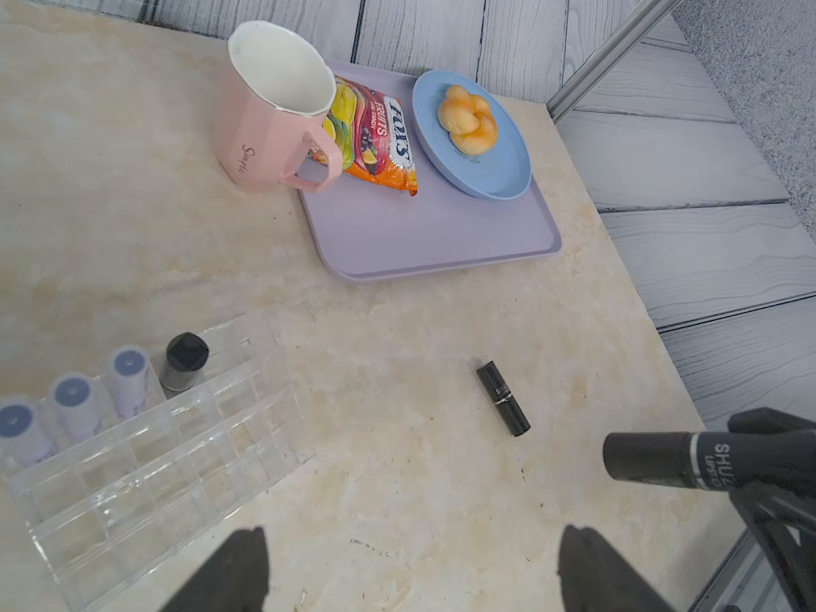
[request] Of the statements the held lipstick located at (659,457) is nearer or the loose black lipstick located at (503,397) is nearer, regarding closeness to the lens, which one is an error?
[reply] the loose black lipstick is nearer
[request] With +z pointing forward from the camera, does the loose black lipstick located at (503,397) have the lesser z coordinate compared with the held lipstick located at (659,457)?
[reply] no
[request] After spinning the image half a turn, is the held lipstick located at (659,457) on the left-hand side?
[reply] yes
